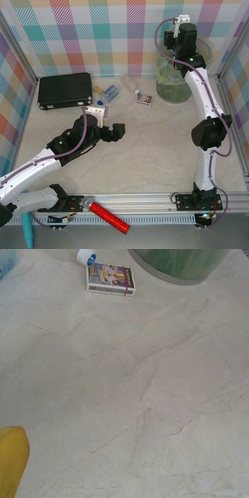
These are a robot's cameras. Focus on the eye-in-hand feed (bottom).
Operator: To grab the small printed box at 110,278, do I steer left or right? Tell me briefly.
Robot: Relative to the gripper, the small printed box at 110,278 is on the left.
